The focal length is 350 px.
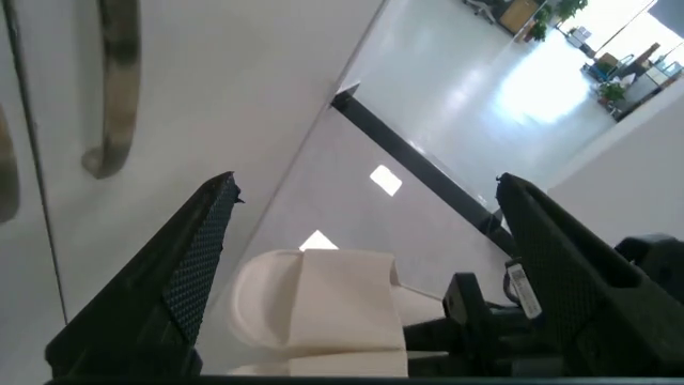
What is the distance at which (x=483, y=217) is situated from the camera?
1529 millimetres

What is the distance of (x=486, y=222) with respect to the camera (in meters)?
1.520
